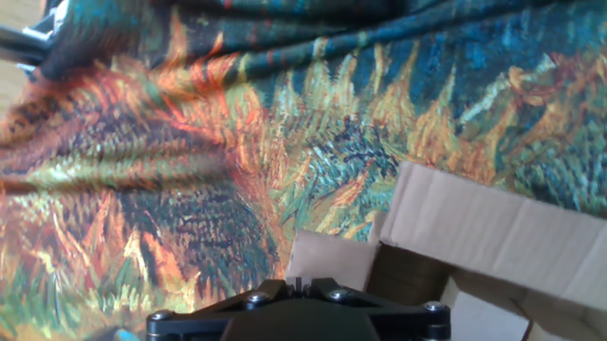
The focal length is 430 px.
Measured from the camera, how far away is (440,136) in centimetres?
40.4

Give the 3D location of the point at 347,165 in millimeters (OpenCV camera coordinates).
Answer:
(41, -1, 419)

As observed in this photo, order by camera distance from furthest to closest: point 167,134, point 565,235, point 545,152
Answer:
point 167,134
point 545,152
point 565,235

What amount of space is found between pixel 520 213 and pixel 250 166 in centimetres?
25.5

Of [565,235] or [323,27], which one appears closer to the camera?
[565,235]

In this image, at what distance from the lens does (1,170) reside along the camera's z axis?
0.46 meters

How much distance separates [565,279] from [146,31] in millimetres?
406

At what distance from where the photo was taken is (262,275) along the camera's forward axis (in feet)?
1.44

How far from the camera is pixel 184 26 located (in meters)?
0.42

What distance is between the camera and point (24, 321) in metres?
0.48

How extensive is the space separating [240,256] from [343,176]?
13.4 centimetres

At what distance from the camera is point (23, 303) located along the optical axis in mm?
479

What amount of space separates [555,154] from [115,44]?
1.402 feet

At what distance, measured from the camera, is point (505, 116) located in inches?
15.49

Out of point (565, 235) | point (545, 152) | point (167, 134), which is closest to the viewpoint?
point (565, 235)

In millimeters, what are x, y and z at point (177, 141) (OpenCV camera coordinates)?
(-132, -25, 440)

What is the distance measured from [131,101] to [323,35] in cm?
20.5

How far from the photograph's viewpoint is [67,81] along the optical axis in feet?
1.40

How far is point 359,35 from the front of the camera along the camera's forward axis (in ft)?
1.24

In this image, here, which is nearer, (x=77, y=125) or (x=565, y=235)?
(x=565, y=235)

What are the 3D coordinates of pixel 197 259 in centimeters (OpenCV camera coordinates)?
(-11.3, 9.7, 44.6)

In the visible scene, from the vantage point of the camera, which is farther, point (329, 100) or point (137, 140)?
point (137, 140)

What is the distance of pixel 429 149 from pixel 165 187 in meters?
0.27
